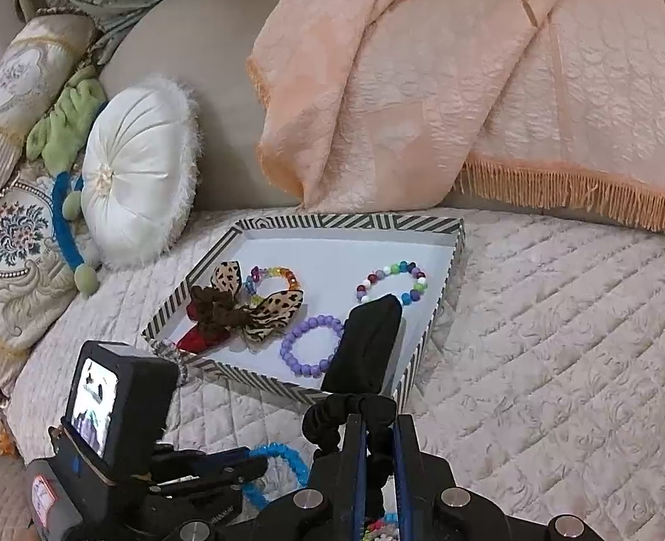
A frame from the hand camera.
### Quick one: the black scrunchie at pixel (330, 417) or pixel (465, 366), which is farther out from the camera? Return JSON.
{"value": "pixel (465, 366)"}

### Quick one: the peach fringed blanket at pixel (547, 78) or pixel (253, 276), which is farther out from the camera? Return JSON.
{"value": "pixel (253, 276)"}

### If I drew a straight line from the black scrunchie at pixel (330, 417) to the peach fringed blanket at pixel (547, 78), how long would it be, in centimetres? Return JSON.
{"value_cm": 37.6}

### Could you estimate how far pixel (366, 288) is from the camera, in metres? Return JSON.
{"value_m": 0.378}

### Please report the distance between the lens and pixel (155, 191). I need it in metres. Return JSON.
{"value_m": 0.578}

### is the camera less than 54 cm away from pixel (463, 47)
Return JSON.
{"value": true}

